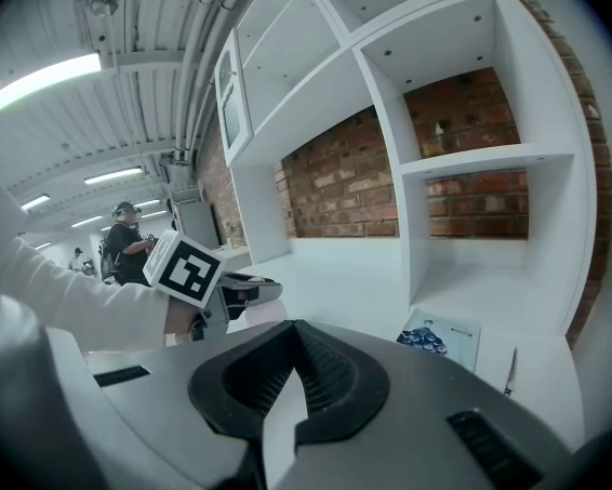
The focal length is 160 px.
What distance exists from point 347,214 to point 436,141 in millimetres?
414

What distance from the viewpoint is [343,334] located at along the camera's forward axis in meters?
0.088

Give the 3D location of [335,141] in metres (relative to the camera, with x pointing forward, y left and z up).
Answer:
(0.594, -0.125, 0.424)

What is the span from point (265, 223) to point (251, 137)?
0.431 metres

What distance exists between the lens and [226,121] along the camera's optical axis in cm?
59.6

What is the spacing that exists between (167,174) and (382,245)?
4623mm

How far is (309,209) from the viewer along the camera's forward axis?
2.711 ft

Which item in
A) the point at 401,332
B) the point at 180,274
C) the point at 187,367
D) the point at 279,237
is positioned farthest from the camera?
the point at 279,237

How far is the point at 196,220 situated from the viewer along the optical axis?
89.12 inches

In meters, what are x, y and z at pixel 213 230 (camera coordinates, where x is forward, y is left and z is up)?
(2.444, 1.514, 0.223)

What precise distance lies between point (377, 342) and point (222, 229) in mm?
2595

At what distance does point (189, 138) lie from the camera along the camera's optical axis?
1914mm

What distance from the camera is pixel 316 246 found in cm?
74.2

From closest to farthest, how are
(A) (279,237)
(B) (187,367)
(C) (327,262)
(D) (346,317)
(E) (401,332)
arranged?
(B) (187,367) < (E) (401,332) < (D) (346,317) < (C) (327,262) < (A) (279,237)

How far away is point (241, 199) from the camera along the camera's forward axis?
0.745m

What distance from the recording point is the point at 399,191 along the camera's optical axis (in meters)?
0.228

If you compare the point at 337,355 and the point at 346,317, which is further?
the point at 346,317

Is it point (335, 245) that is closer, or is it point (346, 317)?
point (346, 317)

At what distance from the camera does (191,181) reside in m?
3.406

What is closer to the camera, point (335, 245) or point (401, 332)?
point (401, 332)

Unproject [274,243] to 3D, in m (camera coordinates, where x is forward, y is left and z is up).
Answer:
(0.867, 0.172, 0.005)

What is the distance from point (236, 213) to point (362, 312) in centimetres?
169.1

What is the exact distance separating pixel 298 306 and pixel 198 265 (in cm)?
26.8
